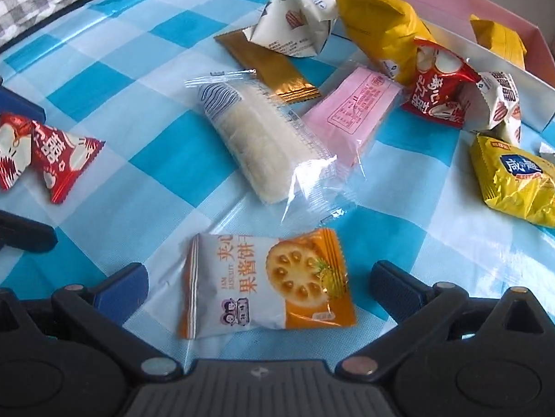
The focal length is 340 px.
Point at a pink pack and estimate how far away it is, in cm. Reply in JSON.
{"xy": [346, 118], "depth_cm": 18.9}
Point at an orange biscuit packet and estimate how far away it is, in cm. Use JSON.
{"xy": [242, 282], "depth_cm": 14.0}
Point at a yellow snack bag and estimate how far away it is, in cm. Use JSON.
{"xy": [381, 23], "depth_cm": 18.1}
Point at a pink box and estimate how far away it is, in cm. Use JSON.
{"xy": [440, 2], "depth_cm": 35.5}
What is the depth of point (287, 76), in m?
0.237
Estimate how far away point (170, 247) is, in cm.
16.0
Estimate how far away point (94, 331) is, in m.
0.065
